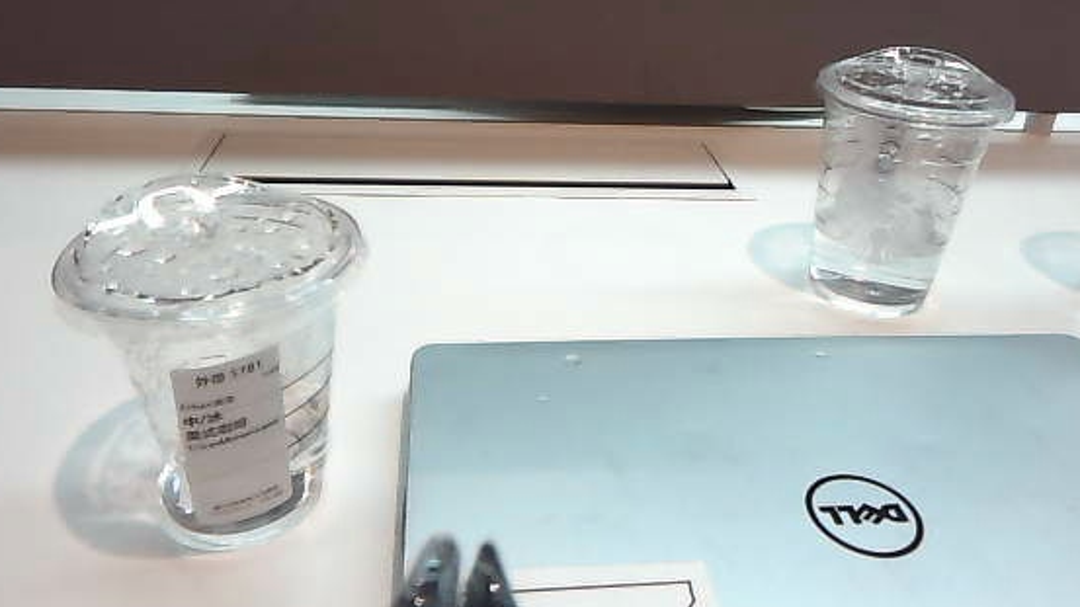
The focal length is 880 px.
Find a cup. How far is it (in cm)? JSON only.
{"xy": [914, 114], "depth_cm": 43.3}
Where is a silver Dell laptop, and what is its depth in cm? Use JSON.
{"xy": [907, 510], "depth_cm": 32.4}
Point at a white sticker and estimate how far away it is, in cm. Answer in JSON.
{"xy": [229, 403], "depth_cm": 28.3}
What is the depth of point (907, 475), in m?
0.343
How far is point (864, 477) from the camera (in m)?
0.340
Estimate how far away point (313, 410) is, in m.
0.317
